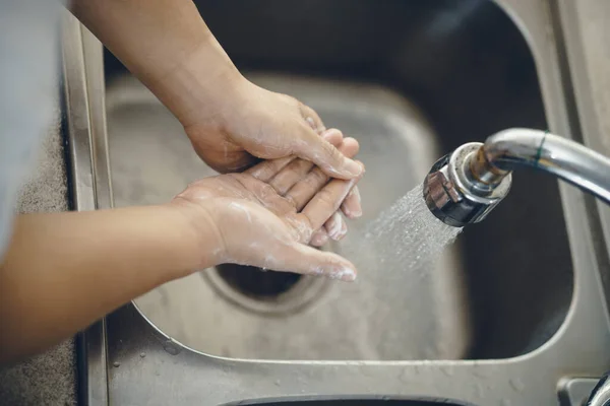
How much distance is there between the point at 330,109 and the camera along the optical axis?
850mm

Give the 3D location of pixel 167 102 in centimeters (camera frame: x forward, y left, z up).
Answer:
(61, 15, 11)

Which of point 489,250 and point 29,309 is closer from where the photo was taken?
point 29,309

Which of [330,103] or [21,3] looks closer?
[21,3]

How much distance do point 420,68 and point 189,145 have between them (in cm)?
35

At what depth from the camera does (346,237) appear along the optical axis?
0.78 meters

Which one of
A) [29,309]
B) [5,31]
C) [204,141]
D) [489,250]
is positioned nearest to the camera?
[5,31]

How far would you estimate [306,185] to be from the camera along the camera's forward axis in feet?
2.18

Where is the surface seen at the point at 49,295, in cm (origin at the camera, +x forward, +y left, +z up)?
(39, 17, -6)

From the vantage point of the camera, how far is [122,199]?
2.41 ft

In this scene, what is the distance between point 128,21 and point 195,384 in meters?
0.34

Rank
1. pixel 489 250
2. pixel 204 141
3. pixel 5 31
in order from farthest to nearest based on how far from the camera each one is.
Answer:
pixel 489 250, pixel 204 141, pixel 5 31

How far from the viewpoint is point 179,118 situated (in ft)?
2.06

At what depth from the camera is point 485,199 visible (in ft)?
1.50

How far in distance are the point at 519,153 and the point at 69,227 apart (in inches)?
12.8

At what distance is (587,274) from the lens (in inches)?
24.7

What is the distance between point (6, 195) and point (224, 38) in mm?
535

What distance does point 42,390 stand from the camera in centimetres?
49

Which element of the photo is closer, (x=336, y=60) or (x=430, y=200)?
(x=430, y=200)

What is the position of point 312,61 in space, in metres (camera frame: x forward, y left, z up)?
(0.83, -0.01, 0.21)

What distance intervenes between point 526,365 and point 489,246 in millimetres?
219

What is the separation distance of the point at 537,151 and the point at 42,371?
43cm

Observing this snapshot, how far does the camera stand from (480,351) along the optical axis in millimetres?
737
